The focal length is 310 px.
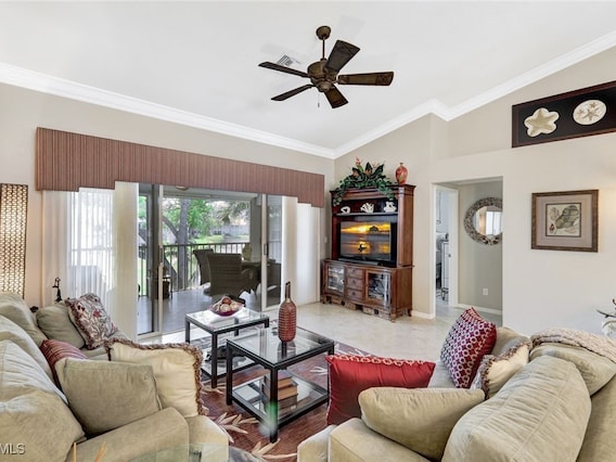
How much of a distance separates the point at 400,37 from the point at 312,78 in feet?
3.77

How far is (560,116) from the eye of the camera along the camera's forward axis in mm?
3875

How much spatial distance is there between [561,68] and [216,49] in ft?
13.5

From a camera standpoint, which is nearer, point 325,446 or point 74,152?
point 325,446

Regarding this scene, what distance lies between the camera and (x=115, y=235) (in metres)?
3.40

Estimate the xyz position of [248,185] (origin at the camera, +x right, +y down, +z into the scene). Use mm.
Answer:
(-895, -676, 4599)

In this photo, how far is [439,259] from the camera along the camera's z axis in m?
6.74

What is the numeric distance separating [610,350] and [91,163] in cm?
426

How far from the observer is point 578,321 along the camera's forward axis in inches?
143

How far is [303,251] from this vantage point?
17.9 ft

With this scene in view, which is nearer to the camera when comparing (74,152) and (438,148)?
(74,152)

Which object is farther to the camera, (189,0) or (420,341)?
(420,341)

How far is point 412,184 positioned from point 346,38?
256 centimetres

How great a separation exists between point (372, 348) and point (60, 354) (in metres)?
2.95

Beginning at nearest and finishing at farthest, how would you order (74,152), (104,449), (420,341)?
1. (104,449)
2. (74,152)
3. (420,341)

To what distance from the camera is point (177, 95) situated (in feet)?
11.7

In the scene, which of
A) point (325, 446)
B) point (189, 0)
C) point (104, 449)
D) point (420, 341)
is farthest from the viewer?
point (420, 341)

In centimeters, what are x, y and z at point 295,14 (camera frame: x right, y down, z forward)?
(-11, -186, 265)

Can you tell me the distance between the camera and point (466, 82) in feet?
13.8

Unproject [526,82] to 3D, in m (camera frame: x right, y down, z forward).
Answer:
(2.85, -1.94, 4.14)

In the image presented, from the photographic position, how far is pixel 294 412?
2154mm

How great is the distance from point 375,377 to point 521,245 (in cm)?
363

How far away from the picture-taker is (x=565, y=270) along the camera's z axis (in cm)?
373
